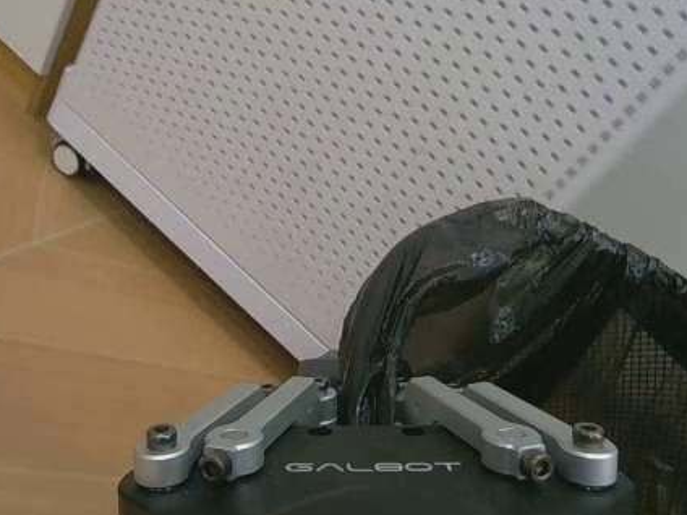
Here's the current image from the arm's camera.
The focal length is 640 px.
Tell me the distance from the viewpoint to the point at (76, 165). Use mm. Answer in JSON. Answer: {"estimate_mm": 816}
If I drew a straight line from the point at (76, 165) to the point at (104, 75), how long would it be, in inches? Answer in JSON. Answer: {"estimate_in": 5.5}
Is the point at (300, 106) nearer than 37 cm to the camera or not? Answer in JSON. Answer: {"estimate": false}
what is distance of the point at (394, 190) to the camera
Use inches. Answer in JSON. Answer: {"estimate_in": 24.9}
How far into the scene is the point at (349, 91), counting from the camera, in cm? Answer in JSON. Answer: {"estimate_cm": 61.6}
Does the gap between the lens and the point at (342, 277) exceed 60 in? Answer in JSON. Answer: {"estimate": false}
